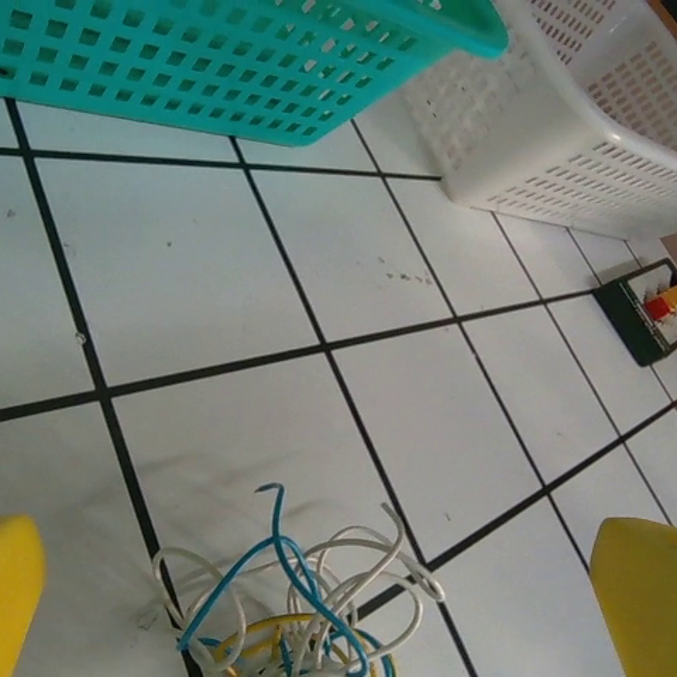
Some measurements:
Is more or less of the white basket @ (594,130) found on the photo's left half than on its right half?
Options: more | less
less
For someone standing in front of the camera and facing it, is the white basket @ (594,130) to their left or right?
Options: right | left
left
